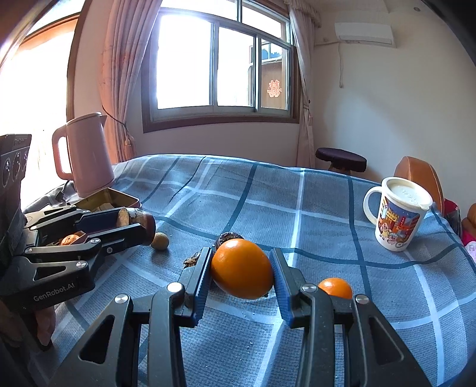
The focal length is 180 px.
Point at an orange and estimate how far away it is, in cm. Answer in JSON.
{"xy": [242, 269], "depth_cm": 9.4}
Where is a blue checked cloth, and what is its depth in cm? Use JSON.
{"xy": [308, 212], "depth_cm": 31.0}
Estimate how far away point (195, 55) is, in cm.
109.1
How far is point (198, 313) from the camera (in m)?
0.070
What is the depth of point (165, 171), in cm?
42.5
